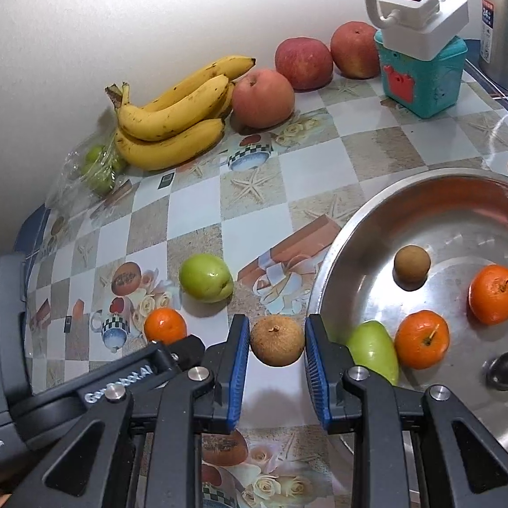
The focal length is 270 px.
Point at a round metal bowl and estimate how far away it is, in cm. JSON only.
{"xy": [471, 218], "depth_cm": 17.5}
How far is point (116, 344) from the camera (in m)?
0.250
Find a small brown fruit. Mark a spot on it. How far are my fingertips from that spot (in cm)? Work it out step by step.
Where the fingertips would meet: at (275, 327), depth ≈ 12.9 cm
Small brown fruit: at (276, 336), depth ≈ 11.2 cm
Forward = object depth - fingertip depth = 11.2 - 12.9 = -1.7 cm
Right of the fingertips ≈ 0.0 cm
Down from the fingertips ≈ -0.1 cm
Straight-line distance = √(forward² + right² + down²) = √((-1.7)² + 0.0² + (-0.1)²) = 1.7 cm
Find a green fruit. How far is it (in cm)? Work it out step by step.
Pixel: (204, 274)
Edges: (195, 254), (214, 302)
Size in the image = √((214 - 195)² + (302 - 254)²) = 52 px
Physical size ≈ 4.1 cm
Depth = focal length · physical size / size in the image = 270 · 4.1 / 52 = 21.3 cm
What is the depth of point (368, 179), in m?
0.225
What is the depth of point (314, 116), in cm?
28.1
